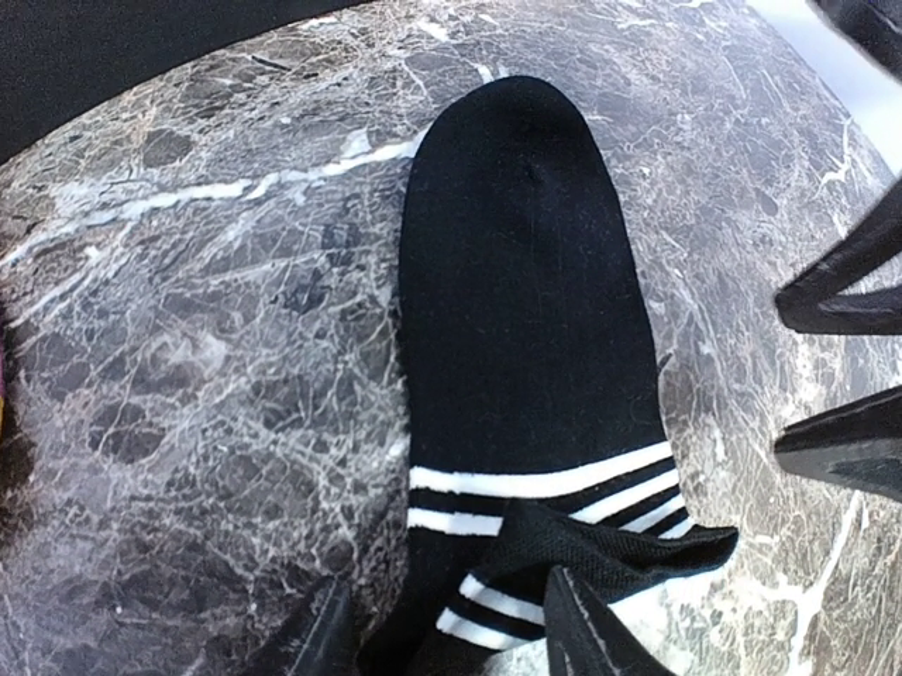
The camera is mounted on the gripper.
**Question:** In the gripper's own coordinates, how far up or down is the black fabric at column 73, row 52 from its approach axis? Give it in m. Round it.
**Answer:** Up: 0.13 m

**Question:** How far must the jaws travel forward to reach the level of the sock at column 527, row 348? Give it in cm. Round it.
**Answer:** 5 cm

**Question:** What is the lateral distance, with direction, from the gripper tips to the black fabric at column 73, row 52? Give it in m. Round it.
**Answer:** Left: 0.12 m

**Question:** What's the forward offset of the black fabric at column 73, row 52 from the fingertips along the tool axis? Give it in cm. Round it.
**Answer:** 7 cm

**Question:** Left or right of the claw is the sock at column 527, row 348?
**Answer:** Right

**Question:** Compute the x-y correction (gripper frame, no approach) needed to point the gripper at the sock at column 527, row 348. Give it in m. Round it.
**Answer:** Right: 0.02 m / up: 0.04 m

